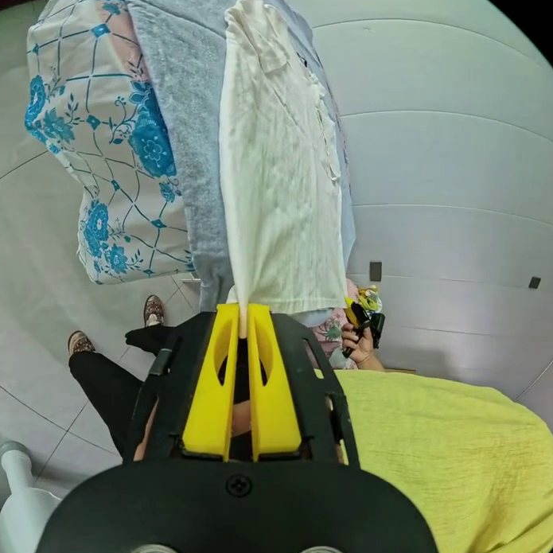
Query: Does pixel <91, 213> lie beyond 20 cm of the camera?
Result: Yes.
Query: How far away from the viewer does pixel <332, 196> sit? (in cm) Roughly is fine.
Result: Approximately 82 cm.
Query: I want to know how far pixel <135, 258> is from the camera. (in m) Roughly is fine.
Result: I'd say 0.30 m.
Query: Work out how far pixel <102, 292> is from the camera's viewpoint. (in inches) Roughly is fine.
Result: Close to 36 in.
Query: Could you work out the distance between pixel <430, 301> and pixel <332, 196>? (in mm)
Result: Estimated: 1983 mm.
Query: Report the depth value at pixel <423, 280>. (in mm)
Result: Depth: 1998 mm.
